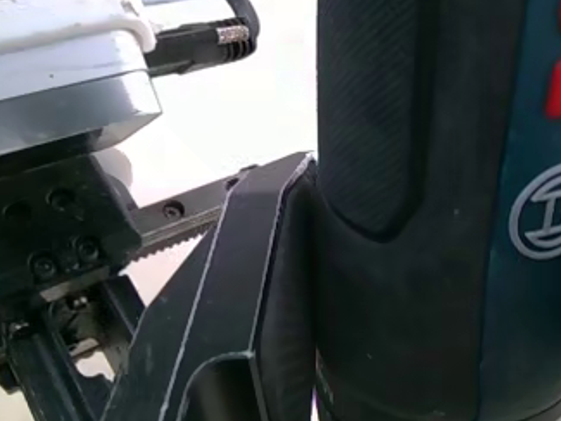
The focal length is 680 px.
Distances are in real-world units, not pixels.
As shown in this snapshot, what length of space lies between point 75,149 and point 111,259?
0.085 feet

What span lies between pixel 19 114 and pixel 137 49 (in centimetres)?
2.8

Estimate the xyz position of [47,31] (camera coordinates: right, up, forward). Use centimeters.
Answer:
(-4.7, 3.6, 14.2)

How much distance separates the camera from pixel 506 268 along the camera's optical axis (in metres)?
0.067

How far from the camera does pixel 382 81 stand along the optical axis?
0.209ft

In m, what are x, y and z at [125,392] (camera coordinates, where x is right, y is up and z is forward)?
(-0.013, -0.016, 0.062)

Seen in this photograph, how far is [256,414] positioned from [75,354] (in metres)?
0.121

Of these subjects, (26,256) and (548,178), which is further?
(26,256)

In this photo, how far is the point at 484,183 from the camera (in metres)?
0.062

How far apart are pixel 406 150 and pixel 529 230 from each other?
0.049ft

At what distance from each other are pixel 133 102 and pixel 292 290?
0.083 meters

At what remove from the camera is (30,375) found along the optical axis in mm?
156

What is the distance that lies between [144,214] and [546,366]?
0.124 m

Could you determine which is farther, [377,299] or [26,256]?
[26,256]

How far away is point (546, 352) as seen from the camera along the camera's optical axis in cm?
7.5

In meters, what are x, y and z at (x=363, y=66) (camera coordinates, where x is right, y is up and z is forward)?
(0.008, 0.014, 0.065)

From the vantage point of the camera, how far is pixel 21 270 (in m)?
0.152

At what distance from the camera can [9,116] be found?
0.453 feet

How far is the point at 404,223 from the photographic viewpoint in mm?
68

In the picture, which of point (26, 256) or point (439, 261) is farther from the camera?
point (26, 256)

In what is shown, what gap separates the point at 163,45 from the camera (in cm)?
17.6
